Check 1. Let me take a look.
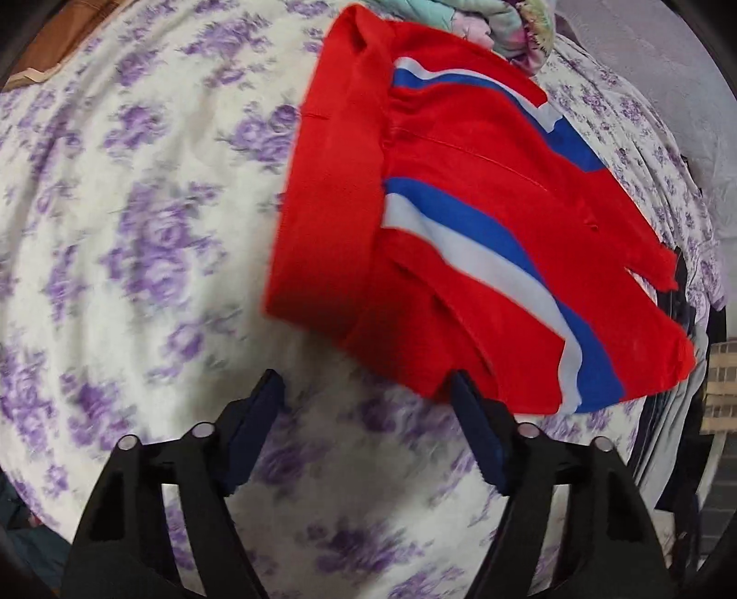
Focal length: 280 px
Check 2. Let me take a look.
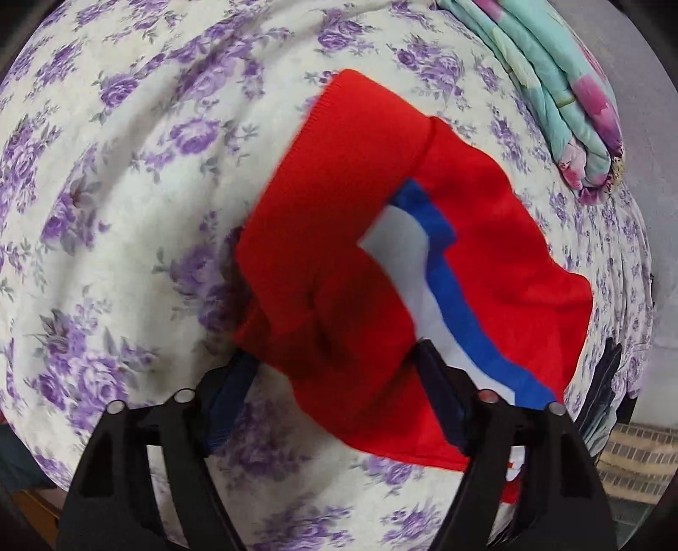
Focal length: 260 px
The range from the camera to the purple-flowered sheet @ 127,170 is 0.077 m.
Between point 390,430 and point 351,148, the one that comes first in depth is point 351,148.
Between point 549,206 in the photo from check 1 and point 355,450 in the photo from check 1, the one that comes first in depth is point 355,450 in the photo from check 1.
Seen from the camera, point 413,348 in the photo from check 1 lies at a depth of 0.117 m.
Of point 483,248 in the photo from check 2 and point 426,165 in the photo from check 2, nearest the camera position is point 426,165 in the photo from check 2.
